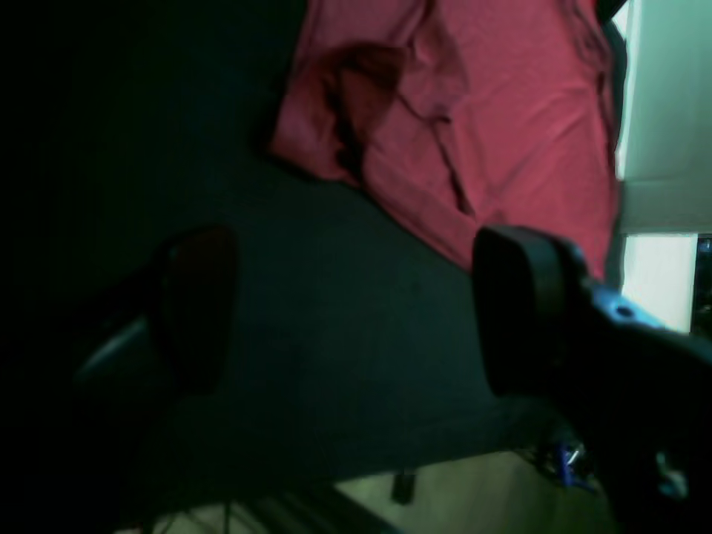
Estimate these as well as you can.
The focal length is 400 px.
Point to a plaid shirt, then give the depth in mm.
I can't tell, because I don't see any plaid shirt.
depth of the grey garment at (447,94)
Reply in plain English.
The camera can't see the grey garment from here.
